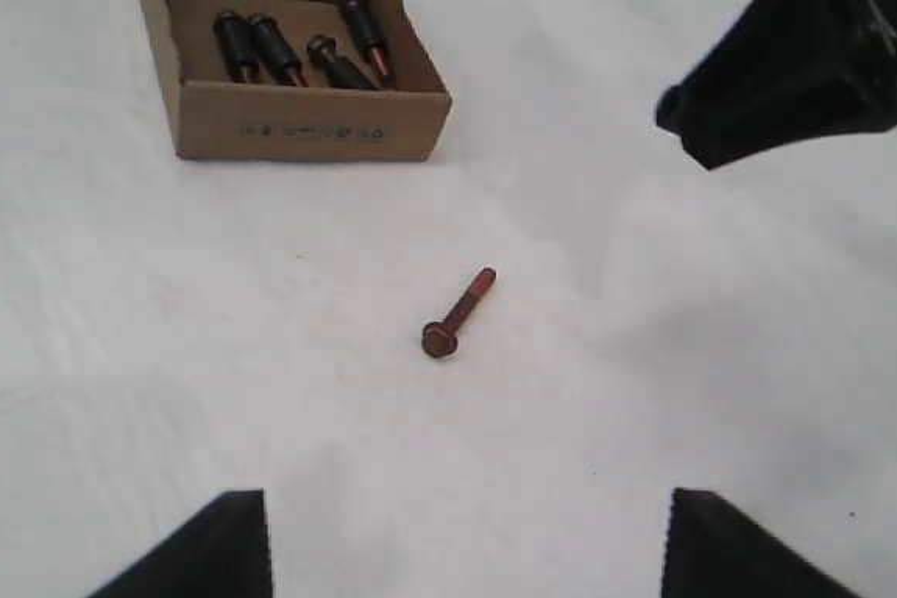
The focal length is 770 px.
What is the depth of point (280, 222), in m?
0.411
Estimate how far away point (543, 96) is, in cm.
54.8
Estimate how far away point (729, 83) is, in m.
0.276
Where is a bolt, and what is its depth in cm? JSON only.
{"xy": [456, 314], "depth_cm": 40.6}
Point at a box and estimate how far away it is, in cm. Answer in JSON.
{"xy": [312, 122], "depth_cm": 41.3}
